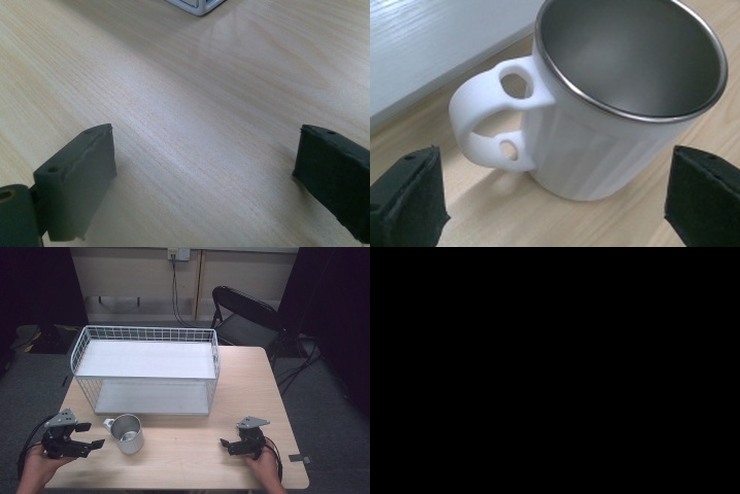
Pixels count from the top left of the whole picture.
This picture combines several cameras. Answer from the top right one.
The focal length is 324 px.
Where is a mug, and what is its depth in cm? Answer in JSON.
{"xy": [609, 139], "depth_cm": 13.5}
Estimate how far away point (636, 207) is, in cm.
21.3
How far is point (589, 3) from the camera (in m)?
0.155
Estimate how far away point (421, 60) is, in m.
0.234
